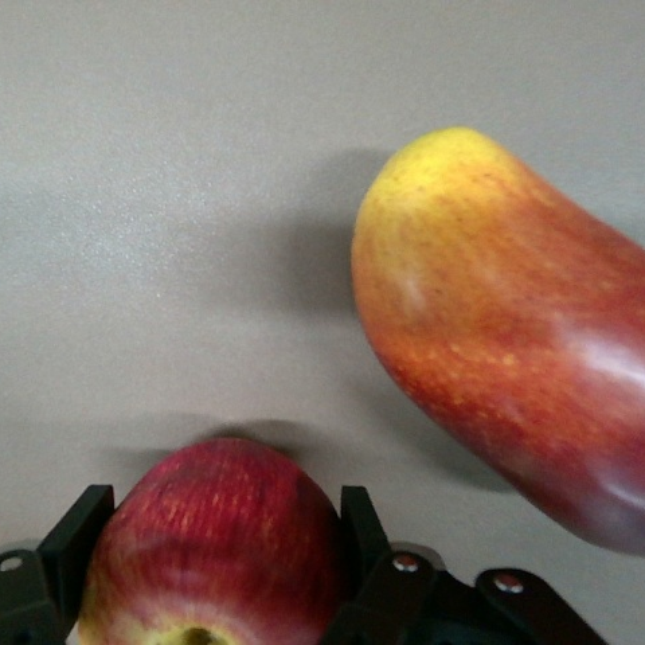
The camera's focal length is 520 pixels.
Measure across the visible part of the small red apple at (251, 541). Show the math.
Real span ≈ 6.1 cm
Edge pixels: (97, 541), (343, 541)
Span in pixels = 343 − 97 = 246 px
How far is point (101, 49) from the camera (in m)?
0.160
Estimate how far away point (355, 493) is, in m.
0.148
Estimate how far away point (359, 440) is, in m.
0.170
